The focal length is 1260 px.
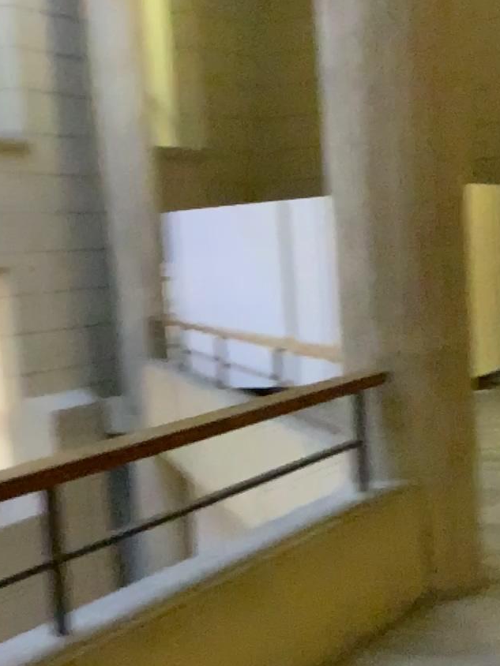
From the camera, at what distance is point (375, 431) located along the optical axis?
4.84m

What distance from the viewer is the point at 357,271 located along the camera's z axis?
4860 millimetres

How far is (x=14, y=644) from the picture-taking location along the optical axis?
2942 mm

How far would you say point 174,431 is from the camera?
3443mm

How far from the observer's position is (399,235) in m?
4.84

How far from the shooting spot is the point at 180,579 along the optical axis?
11.8 feet

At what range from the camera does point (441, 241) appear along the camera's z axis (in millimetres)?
4962

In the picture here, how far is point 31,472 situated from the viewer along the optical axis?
2997mm

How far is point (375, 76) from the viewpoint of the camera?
4.78m
